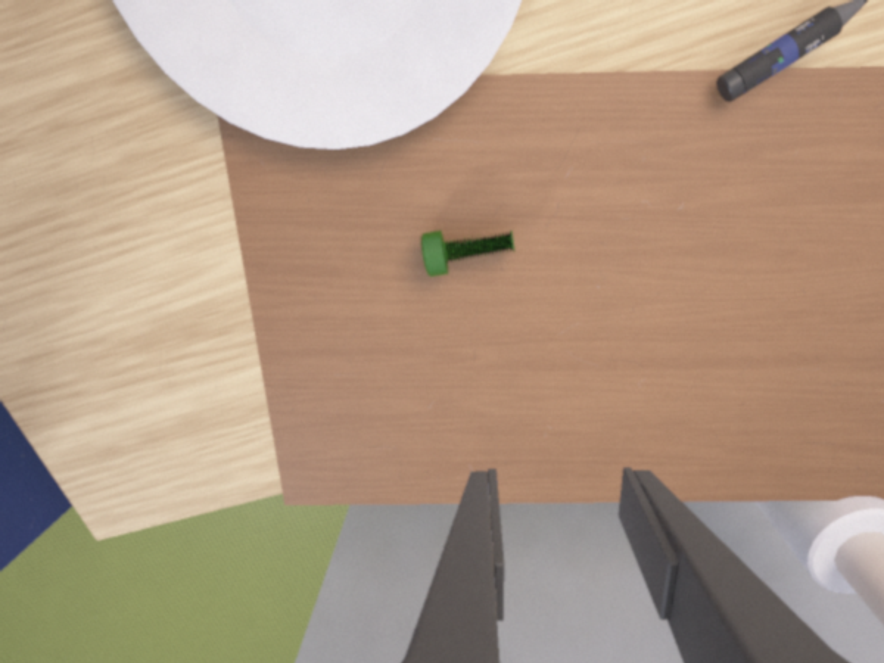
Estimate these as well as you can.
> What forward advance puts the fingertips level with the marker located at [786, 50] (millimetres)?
262 millimetres
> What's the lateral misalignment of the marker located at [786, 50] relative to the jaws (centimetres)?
Right 16.8 centimetres
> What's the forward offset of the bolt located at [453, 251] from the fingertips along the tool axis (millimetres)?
265 millimetres
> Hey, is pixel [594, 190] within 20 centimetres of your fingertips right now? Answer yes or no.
No
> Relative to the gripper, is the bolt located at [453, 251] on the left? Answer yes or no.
Yes
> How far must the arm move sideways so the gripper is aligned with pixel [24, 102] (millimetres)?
Left 312 millimetres
